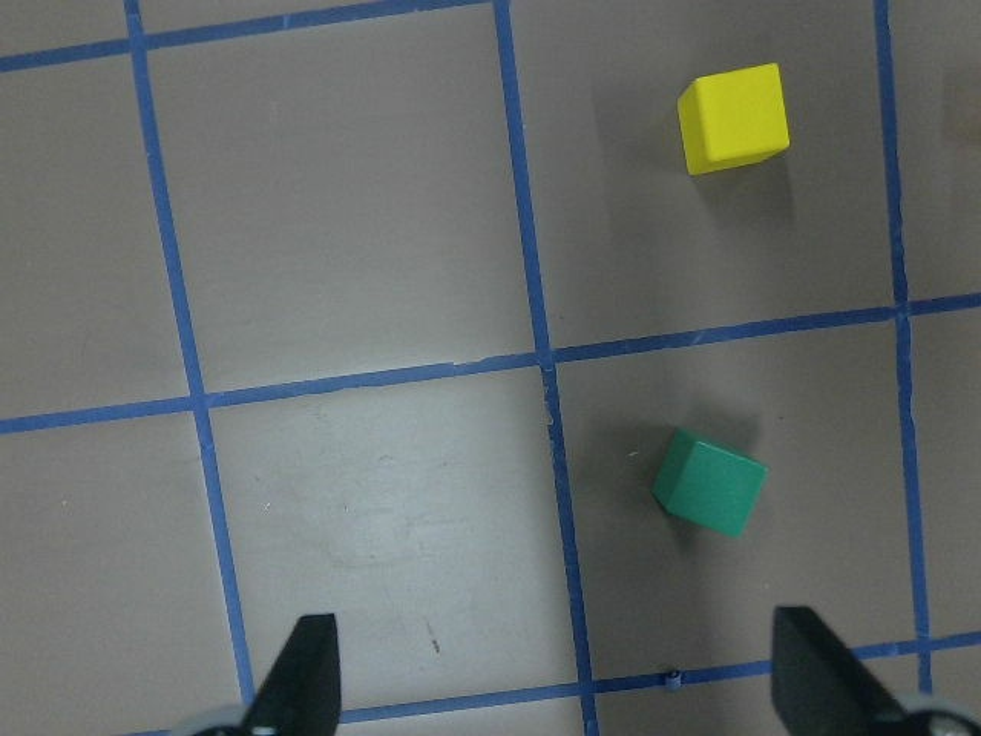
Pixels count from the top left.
please estimate depth for the green cube
[A] 31.6 centimetres
[B] 15.7 centimetres
[C] 44.9 centimetres
[D] 22.3 centimetres
[C] 44.9 centimetres
Would the gripper have to move left or right to meet the green cube?
[A] right
[B] left
[A] right
